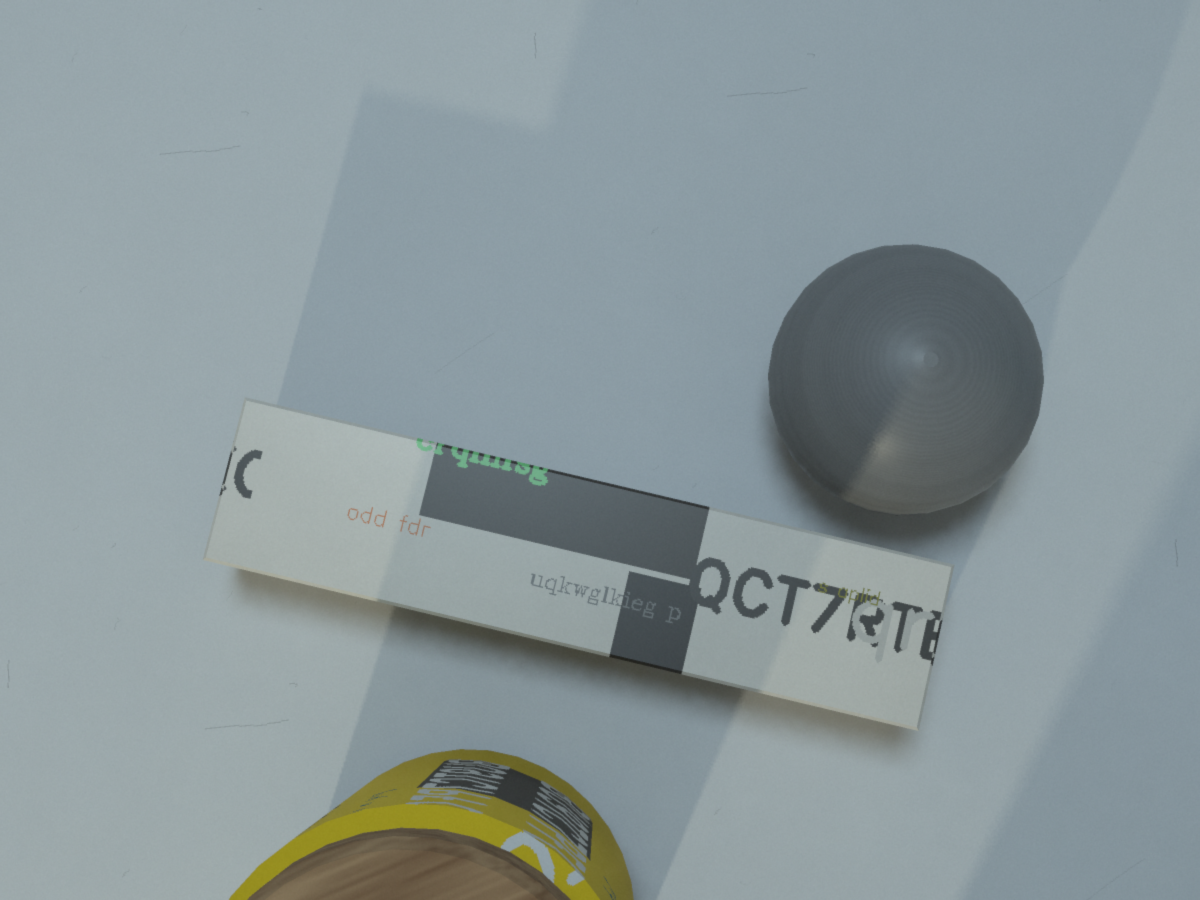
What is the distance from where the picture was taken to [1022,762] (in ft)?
1.40

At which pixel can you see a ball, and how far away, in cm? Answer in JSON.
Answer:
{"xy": [906, 379], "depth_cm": 36.9}

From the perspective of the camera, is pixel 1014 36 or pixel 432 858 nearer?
pixel 432 858

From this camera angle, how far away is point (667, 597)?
39.4cm

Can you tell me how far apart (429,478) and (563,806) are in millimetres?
86

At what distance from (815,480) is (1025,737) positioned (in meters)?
0.09

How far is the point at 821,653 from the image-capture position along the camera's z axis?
15.46 inches

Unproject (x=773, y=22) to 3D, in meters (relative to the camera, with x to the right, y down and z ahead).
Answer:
(0.047, -0.117, 0.445)

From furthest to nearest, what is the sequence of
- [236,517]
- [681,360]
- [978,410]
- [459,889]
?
[681,360] → [236,517] → [978,410] → [459,889]

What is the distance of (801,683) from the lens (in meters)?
0.39

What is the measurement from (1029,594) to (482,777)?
0.16 m

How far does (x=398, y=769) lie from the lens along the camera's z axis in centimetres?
39.6

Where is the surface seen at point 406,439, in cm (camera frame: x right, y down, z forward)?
(-4.7, -0.3, 39.8)

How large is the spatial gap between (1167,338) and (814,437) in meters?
0.12

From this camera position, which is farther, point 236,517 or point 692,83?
point 692,83

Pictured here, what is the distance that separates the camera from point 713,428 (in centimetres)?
43.5

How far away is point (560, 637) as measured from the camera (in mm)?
393

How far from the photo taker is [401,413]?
1.428 feet
